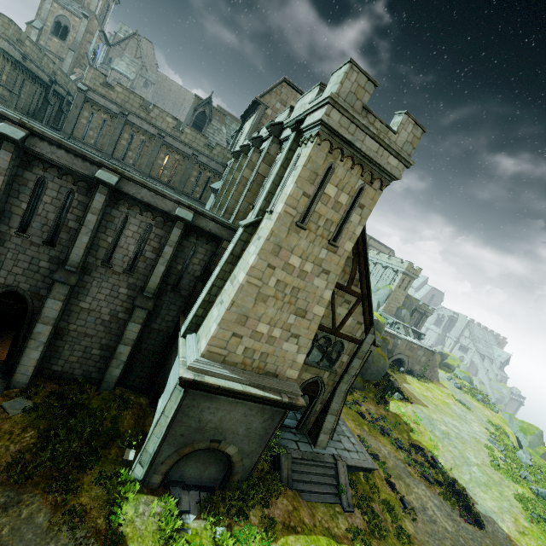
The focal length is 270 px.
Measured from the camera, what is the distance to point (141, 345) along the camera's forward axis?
1378 centimetres

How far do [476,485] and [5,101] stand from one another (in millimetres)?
47866

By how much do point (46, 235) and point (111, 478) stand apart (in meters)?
9.81

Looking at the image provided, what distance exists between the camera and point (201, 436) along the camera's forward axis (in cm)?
1050

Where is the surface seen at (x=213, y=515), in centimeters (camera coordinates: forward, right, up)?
(1065, -231, -947)

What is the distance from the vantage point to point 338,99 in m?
8.96

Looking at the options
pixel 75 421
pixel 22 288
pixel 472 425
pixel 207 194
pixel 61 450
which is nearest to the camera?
pixel 61 450

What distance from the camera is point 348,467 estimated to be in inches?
625

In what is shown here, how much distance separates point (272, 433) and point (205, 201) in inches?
885

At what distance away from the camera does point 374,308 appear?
174ft

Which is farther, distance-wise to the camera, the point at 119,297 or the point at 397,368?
the point at 397,368

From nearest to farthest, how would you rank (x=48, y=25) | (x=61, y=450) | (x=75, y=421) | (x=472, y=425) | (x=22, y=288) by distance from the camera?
1. (x=61, y=450)
2. (x=75, y=421)
3. (x=22, y=288)
4. (x=472, y=425)
5. (x=48, y=25)

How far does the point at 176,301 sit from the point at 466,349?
298 ft

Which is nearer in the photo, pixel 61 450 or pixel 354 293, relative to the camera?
pixel 61 450

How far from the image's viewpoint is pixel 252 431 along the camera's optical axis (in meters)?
11.2

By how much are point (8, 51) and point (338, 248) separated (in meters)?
28.4

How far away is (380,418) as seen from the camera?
25.9 metres

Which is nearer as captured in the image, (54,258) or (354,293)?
(54,258)

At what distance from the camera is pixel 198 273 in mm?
13875

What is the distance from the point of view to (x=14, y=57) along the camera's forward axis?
20.9m

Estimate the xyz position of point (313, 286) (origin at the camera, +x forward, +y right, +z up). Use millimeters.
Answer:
(11000, 1633, -533)

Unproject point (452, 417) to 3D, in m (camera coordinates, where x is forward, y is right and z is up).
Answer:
(32.78, 21.56, -17.36)

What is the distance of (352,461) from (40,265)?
1909 cm
